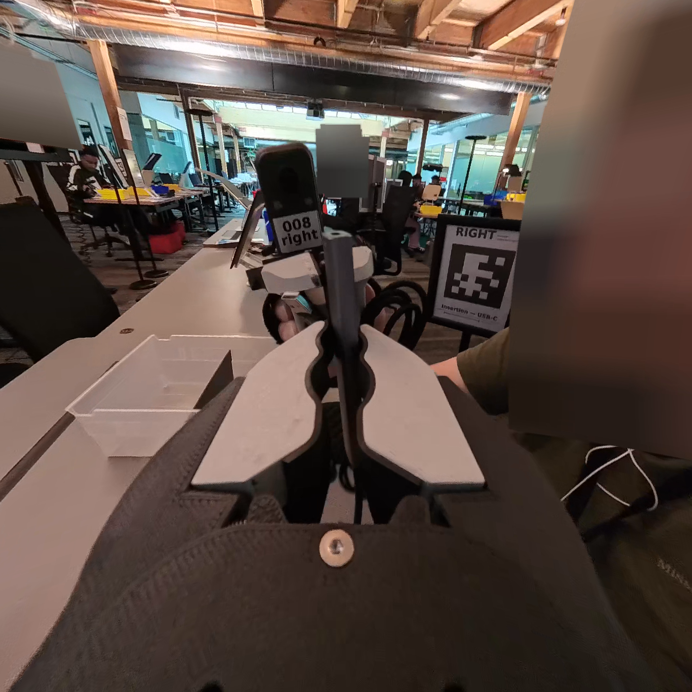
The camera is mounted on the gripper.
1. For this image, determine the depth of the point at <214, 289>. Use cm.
Approximately 115.7 centimetres.
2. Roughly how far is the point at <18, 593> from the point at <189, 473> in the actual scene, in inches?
approx 16.7 inches
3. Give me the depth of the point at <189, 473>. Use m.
0.066 metres or so.
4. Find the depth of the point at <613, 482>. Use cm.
I'd estimate 30.0 centimetres.
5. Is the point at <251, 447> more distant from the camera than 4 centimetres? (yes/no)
yes
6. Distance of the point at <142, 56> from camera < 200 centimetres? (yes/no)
no
